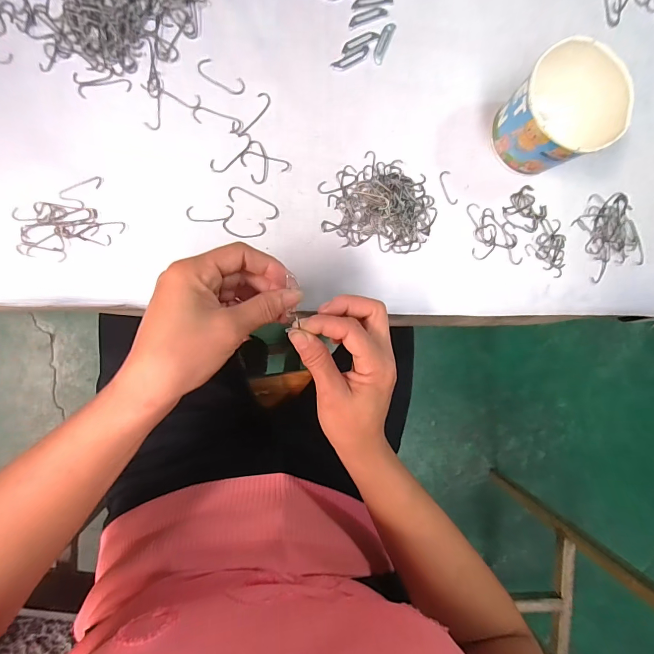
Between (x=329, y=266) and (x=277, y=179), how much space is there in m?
0.096

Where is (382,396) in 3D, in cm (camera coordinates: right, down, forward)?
(4.0, 5.0, 26.0)

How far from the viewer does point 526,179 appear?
373 mm

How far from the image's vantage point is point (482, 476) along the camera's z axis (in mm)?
1178

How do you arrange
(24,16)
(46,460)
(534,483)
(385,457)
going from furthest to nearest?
(534,483)
(24,16)
(385,457)
(46,460)

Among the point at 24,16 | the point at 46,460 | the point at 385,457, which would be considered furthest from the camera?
the point at 24,16

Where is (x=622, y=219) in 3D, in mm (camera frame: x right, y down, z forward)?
(313, -114, 383)

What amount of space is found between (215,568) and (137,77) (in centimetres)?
42.3

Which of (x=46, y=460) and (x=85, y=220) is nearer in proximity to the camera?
(x=46, y=460)

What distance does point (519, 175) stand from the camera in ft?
1.223

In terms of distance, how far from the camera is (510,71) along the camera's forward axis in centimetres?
36.6

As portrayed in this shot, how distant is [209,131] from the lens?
1.105 feet

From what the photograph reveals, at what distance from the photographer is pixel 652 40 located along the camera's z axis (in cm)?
38.7

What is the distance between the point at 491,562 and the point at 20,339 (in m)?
1.571

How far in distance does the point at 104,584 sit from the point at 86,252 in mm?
285

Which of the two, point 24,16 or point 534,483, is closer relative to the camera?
point 24,16

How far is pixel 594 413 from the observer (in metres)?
1.252

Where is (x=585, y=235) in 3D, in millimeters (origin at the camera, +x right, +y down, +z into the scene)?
(273, -96, 382)

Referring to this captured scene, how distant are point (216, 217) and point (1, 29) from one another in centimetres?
23.4

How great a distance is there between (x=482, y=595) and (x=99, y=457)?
298 millimetres

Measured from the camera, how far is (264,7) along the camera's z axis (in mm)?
339

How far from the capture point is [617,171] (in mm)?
383

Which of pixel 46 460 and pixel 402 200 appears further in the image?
pixel 402 200
